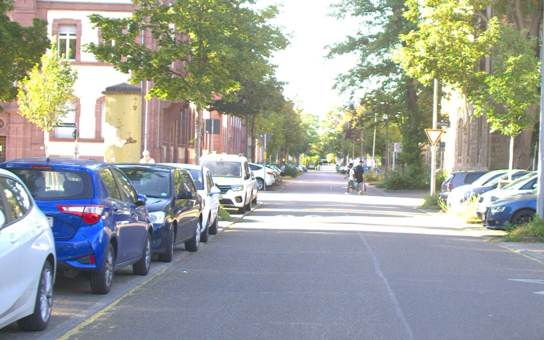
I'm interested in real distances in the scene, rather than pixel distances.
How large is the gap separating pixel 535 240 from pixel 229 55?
997cm

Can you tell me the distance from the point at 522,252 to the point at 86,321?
13.3 m

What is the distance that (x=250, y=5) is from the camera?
33.2 m

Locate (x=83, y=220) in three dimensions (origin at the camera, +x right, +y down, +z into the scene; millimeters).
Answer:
(-2069, 548, 13606)

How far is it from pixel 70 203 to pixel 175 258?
526cm

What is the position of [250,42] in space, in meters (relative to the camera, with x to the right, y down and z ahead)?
(-0.58, -3.47, 33.79)

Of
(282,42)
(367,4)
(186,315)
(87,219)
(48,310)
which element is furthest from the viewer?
(367,4)

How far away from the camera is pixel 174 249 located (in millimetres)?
18512

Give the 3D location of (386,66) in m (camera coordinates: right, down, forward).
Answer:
(7.01, -6.30, 76.03)

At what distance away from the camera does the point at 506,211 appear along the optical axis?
28.2 meters

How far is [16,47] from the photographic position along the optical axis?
50.2 meters

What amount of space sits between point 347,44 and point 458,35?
3161 cm

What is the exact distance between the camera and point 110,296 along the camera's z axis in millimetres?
13974

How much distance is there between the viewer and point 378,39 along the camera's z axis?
252ft

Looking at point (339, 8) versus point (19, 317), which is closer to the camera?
point (19, 317)

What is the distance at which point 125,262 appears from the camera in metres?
14.3

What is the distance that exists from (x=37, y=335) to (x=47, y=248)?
0.87 m

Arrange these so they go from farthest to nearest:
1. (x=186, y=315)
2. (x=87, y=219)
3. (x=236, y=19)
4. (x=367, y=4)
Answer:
(x=367, y=4), (x=236, y=19), (x=87, y=219), (x=186, y=315)

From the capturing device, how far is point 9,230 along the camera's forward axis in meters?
9.09

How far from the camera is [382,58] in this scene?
79553mm

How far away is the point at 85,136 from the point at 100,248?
190 ft

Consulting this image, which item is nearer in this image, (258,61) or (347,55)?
(258,61)
